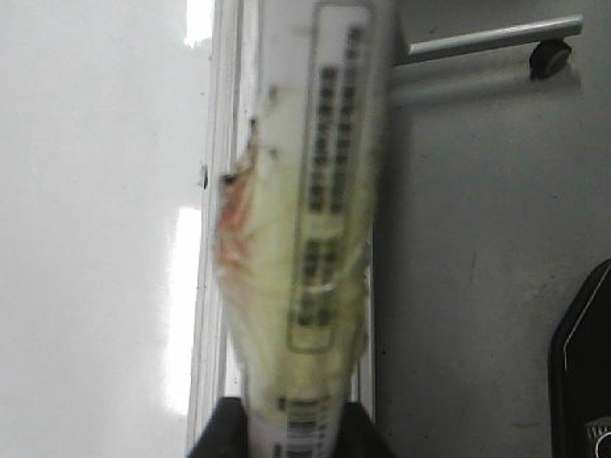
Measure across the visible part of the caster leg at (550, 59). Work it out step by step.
Physical size ≈ 6.3 cm
Endpoints: (530, 59), (568, 59)
Size in pixels = 568 − 530 = 38 px
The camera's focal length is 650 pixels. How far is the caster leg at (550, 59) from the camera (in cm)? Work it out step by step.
Distance = focal length × physical size ÷ size in pixels = 650 × 6.3 ÷ 38 = 107.8 cm
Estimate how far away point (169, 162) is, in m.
0.244
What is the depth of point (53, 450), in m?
0.203
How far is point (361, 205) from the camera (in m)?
0.076
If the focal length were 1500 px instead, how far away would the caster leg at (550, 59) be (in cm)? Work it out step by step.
Distance = focal length × physical size ÷ size in pixels = 1500 × 6.3 ÷ 38 = 248.7 cm
